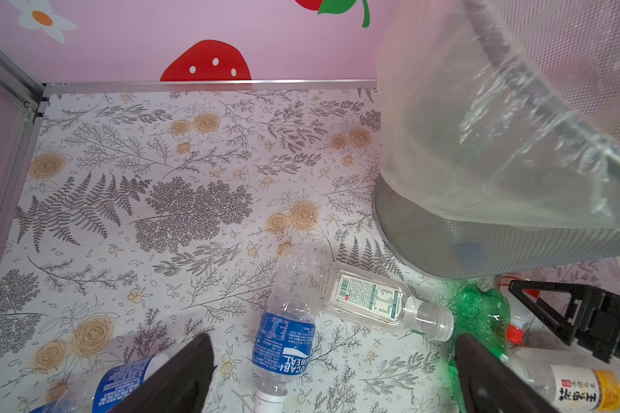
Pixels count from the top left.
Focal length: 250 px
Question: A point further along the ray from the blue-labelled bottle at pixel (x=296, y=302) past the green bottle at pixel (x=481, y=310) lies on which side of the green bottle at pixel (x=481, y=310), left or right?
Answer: right

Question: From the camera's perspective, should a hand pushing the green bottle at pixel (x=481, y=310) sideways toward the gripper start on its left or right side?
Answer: right

